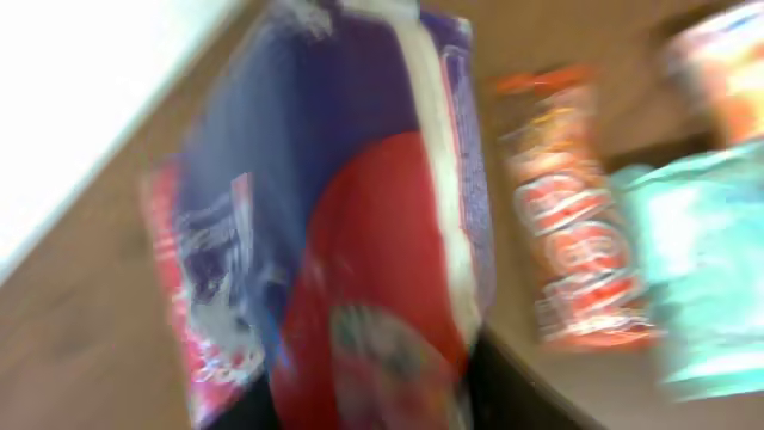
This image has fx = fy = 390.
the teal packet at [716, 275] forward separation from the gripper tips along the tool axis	10.7 centimeters
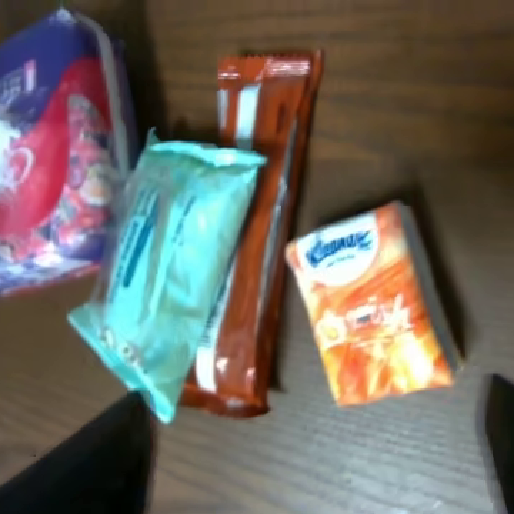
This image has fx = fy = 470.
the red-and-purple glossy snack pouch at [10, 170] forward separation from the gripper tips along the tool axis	14.6 centimeters
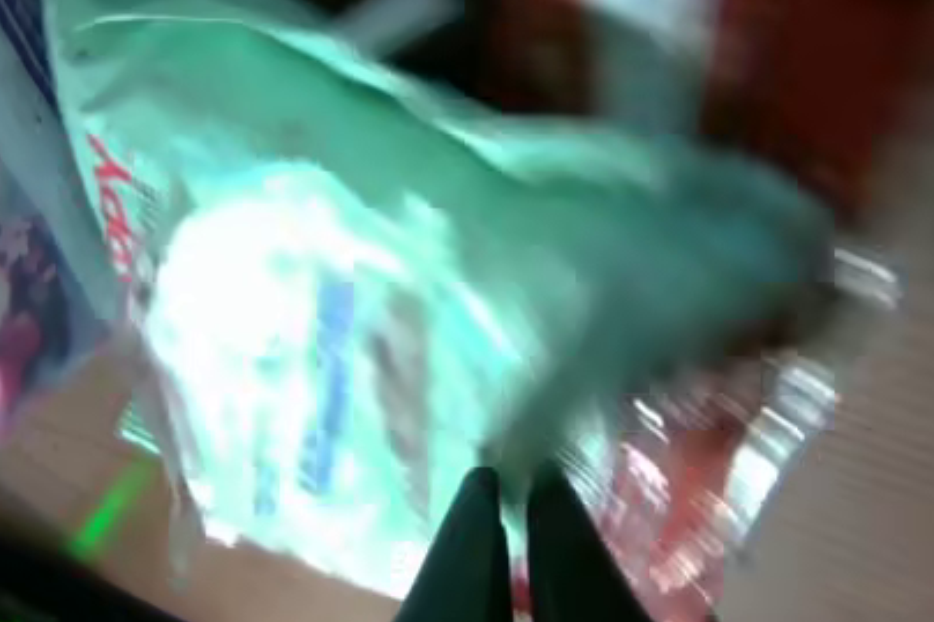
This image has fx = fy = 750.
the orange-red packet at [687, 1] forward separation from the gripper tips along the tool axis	0.9 centimeters
